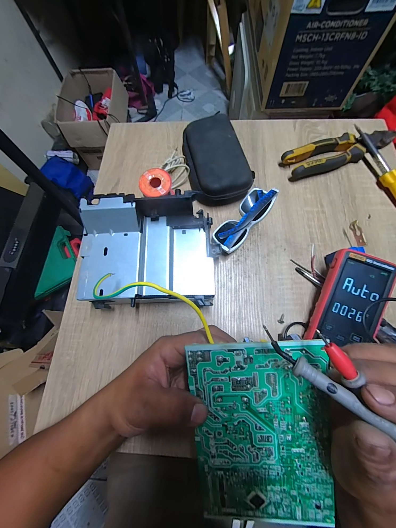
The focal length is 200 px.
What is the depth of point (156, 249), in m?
0.246
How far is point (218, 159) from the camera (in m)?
0.353
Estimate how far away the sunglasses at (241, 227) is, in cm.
33.8
